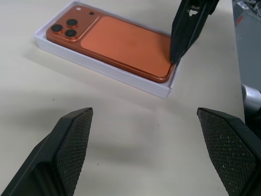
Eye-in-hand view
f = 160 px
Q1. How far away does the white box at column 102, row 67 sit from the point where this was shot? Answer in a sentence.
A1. From the lens, the white box at column 102, row 67 is about 187 mm away.

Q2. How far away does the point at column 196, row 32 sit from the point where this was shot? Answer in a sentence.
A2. From the lens, the point at column 196, row 32 is about 159 mm away.

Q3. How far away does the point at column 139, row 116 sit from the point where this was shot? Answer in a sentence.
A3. From the lens, the point at column 139, row 116 is about 171 mm away.

